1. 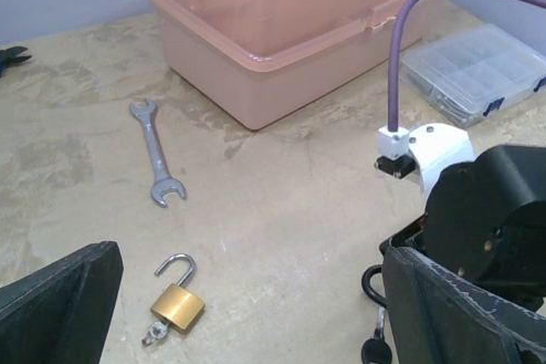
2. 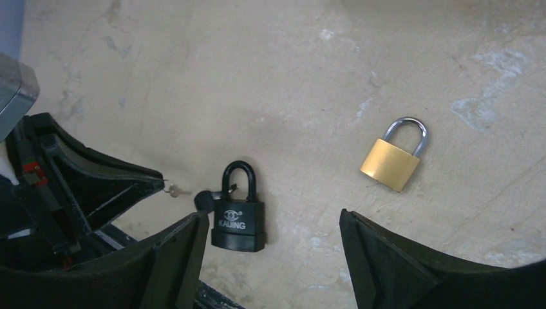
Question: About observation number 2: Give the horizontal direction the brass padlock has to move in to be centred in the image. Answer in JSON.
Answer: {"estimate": "left"}

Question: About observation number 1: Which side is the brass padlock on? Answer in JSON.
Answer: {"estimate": "left"}

